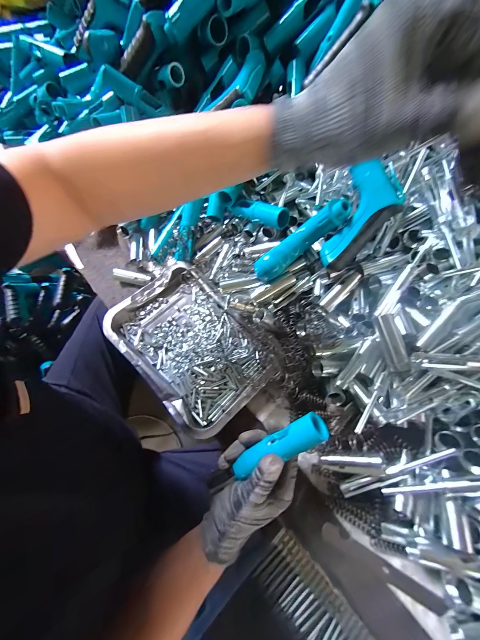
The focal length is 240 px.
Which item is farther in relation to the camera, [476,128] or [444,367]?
[444,367]

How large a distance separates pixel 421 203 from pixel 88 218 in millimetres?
411

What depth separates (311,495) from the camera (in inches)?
12.24

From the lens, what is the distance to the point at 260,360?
371 mm

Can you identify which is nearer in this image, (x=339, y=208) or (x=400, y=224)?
(x=339, y=208)

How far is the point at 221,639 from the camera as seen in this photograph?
45.9cm

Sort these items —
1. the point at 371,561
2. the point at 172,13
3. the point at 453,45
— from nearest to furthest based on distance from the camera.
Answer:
the point at 453,45 < the point at 371,561 < the point at 172,13

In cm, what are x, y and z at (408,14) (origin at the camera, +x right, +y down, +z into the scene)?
(9.1, -16.4, 12.8)

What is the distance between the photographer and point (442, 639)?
10.09 inches

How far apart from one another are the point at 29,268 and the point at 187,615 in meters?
0.867

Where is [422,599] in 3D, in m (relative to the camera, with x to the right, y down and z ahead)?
(0.209, 0.319, 0.273)

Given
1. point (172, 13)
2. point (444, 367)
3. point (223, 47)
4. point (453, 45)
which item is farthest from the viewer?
point (223, 47)

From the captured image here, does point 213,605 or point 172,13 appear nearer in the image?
point 172,13

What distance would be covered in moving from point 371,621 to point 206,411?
293mm

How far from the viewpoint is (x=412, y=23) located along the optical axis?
0.128 m

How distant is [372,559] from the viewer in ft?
0.940

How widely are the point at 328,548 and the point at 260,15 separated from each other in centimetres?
76.9

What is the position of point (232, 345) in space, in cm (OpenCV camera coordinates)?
(-1.3, 4.1, 38.9)

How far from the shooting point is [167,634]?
0.854 ft

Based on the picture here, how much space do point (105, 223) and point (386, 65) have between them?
26.1 cm

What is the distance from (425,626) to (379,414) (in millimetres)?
225

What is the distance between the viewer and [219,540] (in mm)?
263

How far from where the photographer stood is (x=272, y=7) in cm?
37.2
